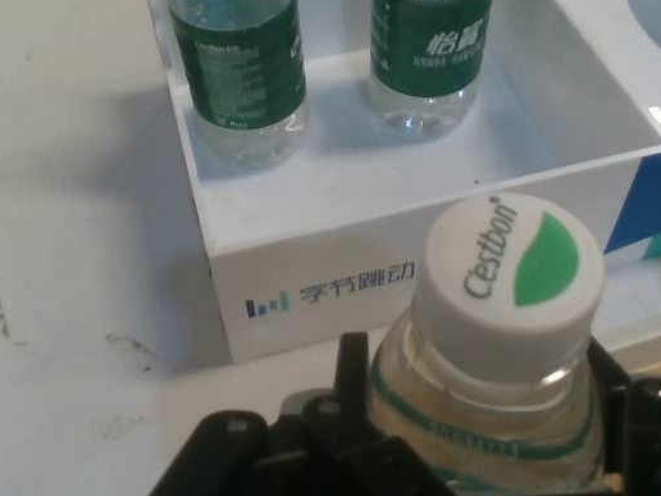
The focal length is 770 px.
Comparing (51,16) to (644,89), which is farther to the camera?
(51,16)

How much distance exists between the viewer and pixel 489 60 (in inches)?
17.94

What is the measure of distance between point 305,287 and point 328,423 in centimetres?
18.0

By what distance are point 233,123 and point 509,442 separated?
262 millimetres

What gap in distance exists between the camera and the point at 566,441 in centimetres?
15.0

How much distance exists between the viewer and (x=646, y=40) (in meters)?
0.362

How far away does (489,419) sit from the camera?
15.0 cm

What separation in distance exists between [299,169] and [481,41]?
4.44 inches

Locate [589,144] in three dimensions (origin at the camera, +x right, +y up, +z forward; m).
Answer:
(0.124, 0.050, 0.372)

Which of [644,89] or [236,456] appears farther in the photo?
[644,89]

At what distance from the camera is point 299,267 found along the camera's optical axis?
29.8 centimetres

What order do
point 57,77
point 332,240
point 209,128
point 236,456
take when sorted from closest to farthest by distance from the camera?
point 236,456, point 332,240, point 209,128, point 57,77

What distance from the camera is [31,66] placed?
1.551 ft

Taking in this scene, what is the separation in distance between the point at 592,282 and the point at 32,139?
14.50 inches

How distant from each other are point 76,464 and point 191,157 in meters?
0.133

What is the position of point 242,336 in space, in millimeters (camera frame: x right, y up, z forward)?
(-37, -37, 325)

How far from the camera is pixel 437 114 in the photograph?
1.343 feet

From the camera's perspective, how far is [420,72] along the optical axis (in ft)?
1.261

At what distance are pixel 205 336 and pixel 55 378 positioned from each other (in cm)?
6.6

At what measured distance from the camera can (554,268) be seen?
0.465ft

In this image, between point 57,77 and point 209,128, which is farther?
point 57,77

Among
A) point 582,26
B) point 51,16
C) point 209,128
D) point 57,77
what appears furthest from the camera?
point 51,16

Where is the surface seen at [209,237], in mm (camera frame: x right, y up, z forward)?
(-46, 4, 291)
